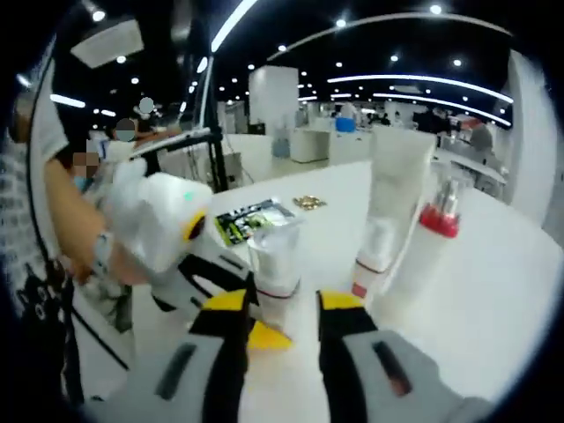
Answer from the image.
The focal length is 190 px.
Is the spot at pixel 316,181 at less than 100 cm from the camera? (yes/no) Yes.
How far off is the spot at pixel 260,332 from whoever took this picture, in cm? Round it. Approximately 14 cm.
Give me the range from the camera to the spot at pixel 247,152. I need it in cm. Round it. Approximately 196 cm.
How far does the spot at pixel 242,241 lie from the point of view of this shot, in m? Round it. Approximately 0.31 m.
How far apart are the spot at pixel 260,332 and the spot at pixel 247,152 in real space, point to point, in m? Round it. Approximately 2.02 m.
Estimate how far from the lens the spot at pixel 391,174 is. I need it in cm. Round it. Approximately 13 cm.
